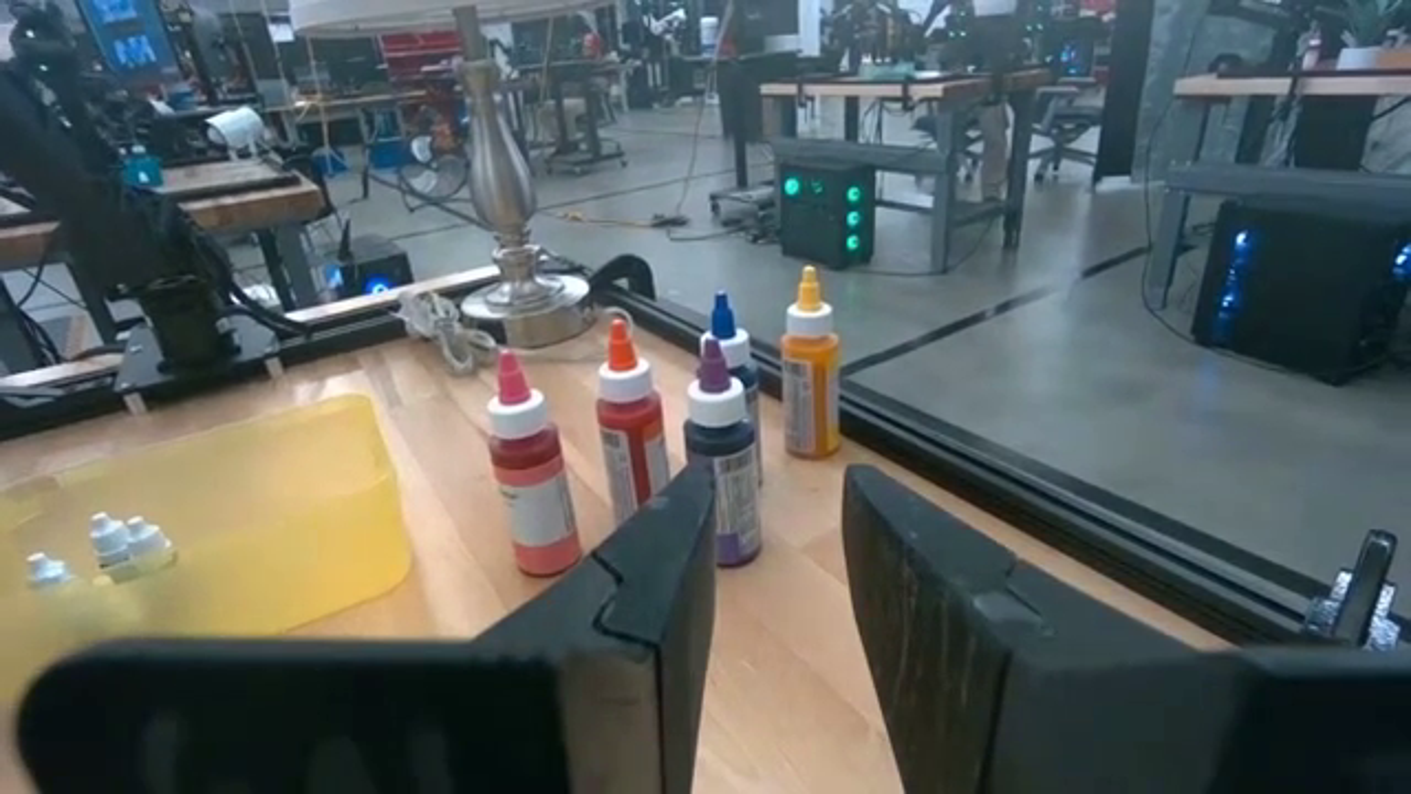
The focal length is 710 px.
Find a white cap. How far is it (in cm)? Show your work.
Position in the image: (713, 409)
Endpoints: (688, 402), (744, 402)
Size in the image = 744 − 688 = 56 px
Real size ≈ 2.6 cm
Depth = focal length × real size / size in the image = 710 × 2.6 / 56 = 33.0 cm
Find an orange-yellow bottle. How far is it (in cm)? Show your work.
Position in the image: (810, 340)
Endpoints: (810, 267), (810, 457)
Size in the image = 457 − 267 = 190 px
Real size ≈ 12.0 cm
Depth = focal length × real size / size in the image = 710 × 12.0 / 190 = 44.8 cm
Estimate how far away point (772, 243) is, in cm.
453.5
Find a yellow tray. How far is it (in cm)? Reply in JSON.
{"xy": [276, 561], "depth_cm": 33.9}
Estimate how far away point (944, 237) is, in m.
3.761
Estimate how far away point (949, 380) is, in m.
2.767
